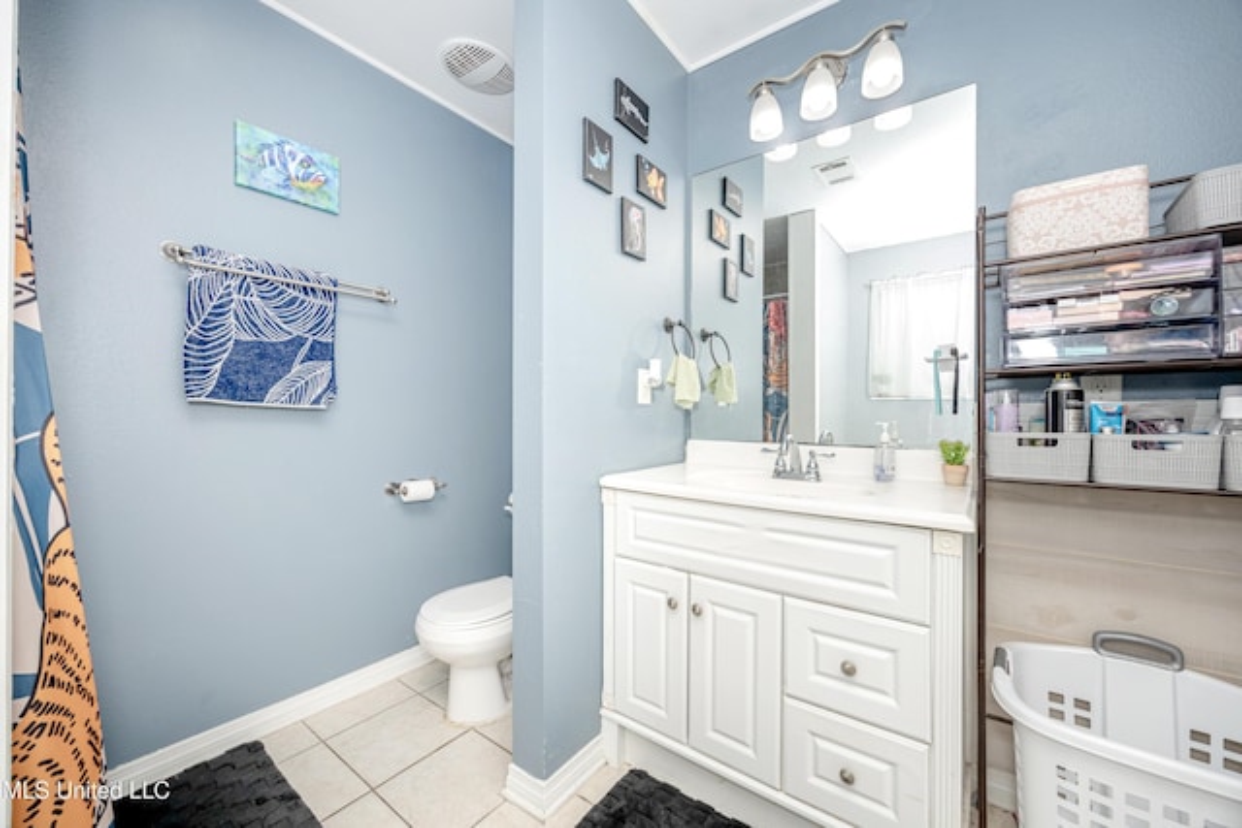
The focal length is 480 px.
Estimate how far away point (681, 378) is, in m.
1.76
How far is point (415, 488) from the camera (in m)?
2.01
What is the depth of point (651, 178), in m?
1.74
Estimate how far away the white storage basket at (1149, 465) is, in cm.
98.0
